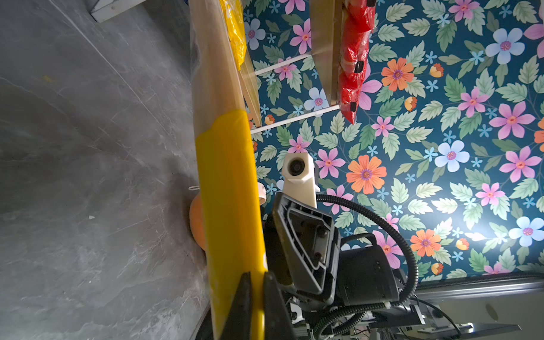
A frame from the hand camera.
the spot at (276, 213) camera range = 0.139 m.
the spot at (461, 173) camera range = 0.638 m.
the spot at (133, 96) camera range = 0.299 m.
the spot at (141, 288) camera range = 0.249 m.
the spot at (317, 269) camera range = 0.159 m.
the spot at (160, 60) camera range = 0.393 m.
